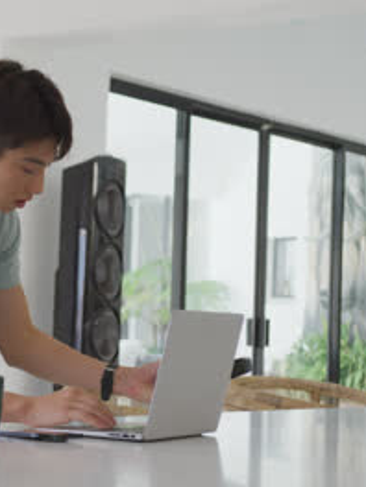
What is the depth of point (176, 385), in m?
2.767
